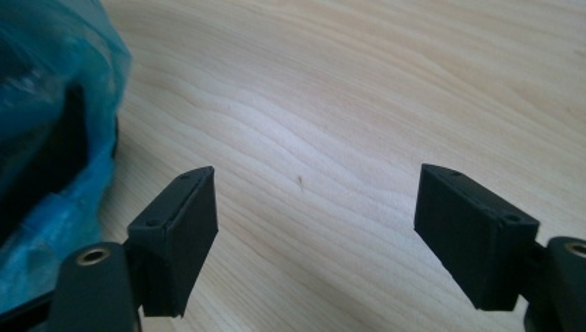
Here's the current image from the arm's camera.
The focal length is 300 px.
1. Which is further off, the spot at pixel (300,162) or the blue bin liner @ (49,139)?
The spot at pixel (300,162)
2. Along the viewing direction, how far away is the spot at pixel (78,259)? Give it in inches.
2.4 in
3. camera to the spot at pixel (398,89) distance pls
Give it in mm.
205 mm
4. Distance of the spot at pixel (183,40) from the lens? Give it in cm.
25.0 cm
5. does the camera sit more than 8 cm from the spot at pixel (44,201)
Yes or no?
Yes
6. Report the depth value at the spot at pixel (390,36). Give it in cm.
23.1 cm
